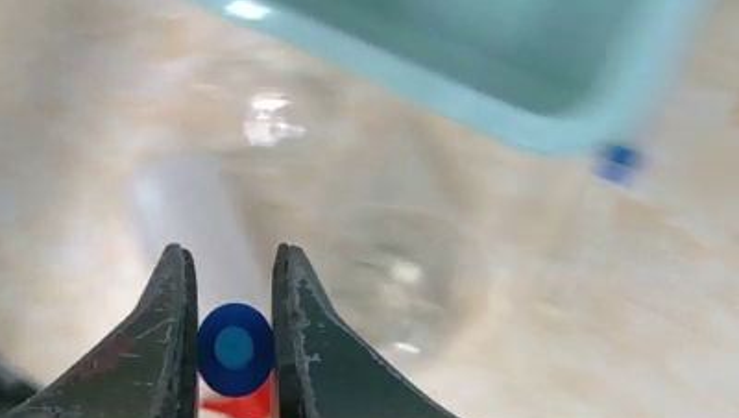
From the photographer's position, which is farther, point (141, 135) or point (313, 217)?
point (141, 135)

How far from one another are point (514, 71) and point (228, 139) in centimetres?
16.6

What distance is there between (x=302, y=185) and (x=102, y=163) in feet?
0.444

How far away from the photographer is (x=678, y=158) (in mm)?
396

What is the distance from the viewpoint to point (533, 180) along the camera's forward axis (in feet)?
1.361

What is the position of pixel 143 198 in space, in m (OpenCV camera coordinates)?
(-0.122, -0.005, 0.419)

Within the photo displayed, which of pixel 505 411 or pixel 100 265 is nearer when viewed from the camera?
pixel 505 411

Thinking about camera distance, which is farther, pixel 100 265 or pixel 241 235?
pixel 100 265

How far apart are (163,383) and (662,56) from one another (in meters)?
0.218

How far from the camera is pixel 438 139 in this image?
0.427m

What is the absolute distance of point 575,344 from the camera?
413 mm

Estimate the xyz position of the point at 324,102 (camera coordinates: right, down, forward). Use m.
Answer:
(-0.026, -0.060, 0.444)

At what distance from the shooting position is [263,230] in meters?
0.458

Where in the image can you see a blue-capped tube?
(235,348)

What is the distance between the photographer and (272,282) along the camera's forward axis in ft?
0.397

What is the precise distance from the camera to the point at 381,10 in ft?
1.403

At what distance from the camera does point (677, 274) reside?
0.399m
